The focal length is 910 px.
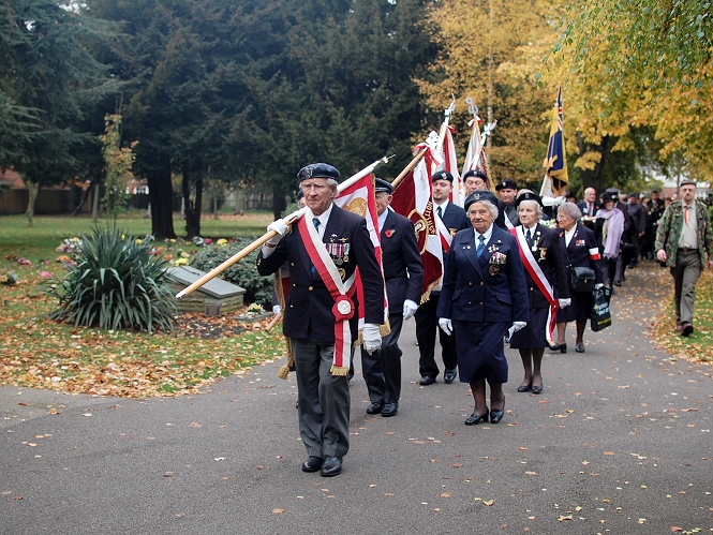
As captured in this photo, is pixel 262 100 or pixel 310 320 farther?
pixel 262 100

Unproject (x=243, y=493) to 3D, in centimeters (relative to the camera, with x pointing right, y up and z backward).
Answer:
(-70, -140, -565)

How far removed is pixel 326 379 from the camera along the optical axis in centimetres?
617

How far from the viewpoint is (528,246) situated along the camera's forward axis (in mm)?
9436

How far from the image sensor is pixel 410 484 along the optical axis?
19.5ft

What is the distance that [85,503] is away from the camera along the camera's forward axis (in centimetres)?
538

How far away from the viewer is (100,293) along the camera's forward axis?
12.8 metres

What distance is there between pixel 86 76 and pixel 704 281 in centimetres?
2055

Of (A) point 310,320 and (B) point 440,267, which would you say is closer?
(A) point 310,320

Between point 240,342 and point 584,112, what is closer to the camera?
point 240,342

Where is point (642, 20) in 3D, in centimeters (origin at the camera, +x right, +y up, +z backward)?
(238, 205, -761)

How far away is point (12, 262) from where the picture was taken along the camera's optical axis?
22623 mm

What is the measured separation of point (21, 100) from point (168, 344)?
19.9 meters

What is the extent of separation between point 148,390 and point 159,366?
4.46 feet

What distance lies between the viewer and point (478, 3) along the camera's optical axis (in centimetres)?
3328

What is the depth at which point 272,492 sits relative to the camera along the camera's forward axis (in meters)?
5.68

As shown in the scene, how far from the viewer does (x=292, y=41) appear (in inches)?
1572

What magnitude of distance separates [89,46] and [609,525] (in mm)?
35396

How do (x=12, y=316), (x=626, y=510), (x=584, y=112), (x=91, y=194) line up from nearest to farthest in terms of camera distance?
(x=626, y=510), (x=12, y=316), (x=584, y=112), (x=91, y=194)

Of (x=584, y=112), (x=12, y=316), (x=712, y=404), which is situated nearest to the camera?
(x=712, y=404)

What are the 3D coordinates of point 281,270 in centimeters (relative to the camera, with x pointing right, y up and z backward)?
(-53, -2, -648)

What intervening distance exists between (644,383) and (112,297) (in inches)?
282

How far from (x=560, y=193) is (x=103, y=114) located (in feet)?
78.0
